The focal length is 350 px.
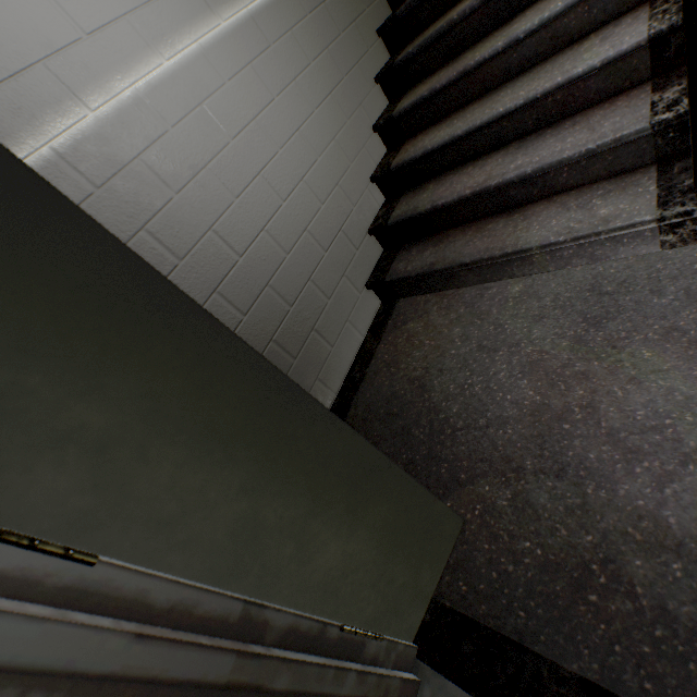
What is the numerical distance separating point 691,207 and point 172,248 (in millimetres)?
1797

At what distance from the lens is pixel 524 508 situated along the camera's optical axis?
3.42ft

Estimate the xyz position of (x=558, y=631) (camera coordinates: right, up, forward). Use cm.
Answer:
(51, -68, 84)

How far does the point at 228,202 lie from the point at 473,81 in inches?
57.2

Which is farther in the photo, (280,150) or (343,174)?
(343,174)

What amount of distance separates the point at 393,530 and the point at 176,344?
71 centimetres

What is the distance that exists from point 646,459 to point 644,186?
1003mm

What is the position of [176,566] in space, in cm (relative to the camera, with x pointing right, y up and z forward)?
(-28, -36, 57)

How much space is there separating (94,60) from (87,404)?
4.56 ft

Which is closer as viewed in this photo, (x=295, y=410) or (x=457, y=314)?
(x=295, y=410)

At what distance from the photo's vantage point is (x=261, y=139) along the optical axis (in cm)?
166

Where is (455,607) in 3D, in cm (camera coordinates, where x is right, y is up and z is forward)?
(31, -74, 99)

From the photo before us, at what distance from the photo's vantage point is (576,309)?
1.35 metres

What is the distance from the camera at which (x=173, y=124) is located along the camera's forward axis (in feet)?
4.51

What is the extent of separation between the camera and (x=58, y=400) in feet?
1.49

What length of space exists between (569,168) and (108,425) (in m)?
1.81

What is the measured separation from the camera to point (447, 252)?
181 centimetres

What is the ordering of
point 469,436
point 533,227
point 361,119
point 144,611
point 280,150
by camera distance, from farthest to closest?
1. point 361,119
2. point 280,150
3. point 533,227
4. point 469,436
5. point 144,611

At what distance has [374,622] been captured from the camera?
0.89 m

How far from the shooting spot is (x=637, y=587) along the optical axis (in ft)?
2.64

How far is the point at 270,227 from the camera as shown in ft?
5.47

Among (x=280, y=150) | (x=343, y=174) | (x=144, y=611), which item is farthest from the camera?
(x=343, y=174)

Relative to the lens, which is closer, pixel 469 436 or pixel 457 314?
pixel 469 436
